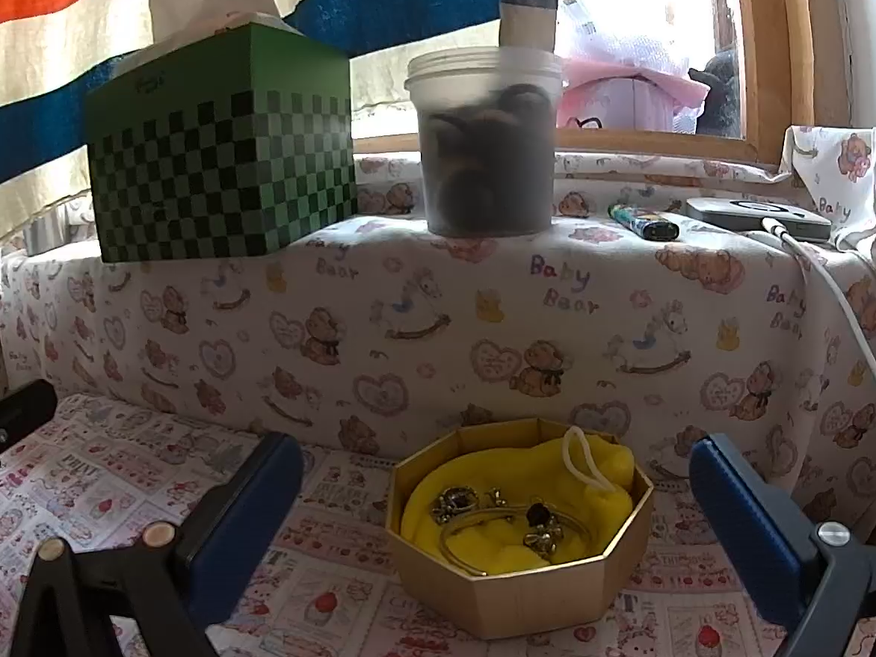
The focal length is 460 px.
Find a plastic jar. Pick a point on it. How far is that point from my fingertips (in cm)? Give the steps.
Where the fingertips would meet: pixel (501, 430), depth ≈ 12.9 cm
Plastic jar: pixel (486, 108), depth ≈ 22.8 cm
Forward = object depth - fingertip depth = 22.8 - 12.9 = 9.9 cm
Right of the fingertips ≈ -0.7 cm
Down from the fingertips ≈ -14.0 cm
Distance = sqrt(forward^2 + right^2 + down^2) = sqrt(9.9^2 + (-0.7)^2 + (-14.0)^2) = 17.2 cm
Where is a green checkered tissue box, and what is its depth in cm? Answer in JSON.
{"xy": [220, 148], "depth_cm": 21.0}
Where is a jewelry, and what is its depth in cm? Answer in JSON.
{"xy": [544, 522], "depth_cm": 20.4}
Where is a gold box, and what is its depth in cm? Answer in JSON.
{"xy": [519, 603], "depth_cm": 14.8}
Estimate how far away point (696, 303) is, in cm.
22.3
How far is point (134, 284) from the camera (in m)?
0.275
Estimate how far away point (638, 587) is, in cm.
17.9
